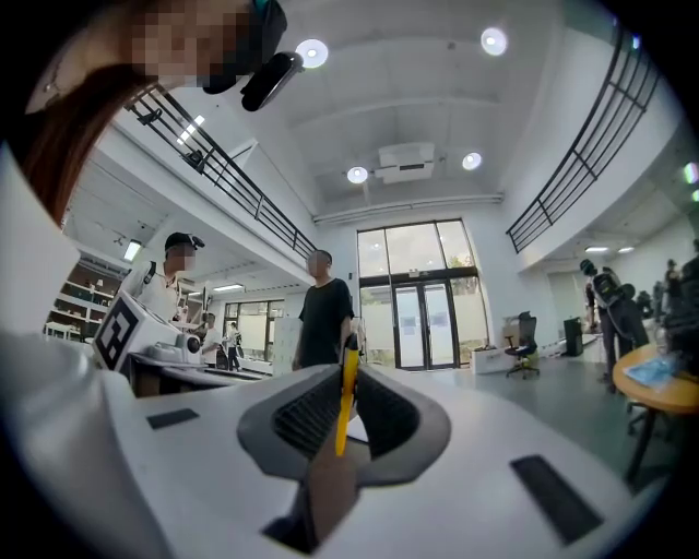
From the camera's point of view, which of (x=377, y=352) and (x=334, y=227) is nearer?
(x=377, y=352)

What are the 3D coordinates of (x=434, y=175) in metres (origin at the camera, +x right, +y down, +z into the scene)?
(2.427, -3.077, 4.111)

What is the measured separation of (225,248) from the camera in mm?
2107

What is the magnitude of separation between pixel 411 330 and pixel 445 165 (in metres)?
4.630

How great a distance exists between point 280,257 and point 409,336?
336.0cm

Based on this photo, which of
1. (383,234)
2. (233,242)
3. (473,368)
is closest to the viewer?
(233,242)

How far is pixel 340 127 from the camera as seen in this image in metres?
3.012

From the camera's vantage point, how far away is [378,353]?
3.752 metres

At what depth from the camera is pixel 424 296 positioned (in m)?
3.952

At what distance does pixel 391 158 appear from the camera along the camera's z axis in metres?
3.336

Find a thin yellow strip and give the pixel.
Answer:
[344,405]

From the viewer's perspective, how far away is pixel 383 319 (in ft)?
13.041

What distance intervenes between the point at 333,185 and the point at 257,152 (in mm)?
2404

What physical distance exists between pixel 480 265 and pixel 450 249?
3.005 ft

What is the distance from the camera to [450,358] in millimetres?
3384

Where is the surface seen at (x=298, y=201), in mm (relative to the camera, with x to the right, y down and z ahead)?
(-1420, -2078, 4054)

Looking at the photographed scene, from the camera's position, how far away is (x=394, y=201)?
14.504ft

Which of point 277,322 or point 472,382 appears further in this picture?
point 277,322
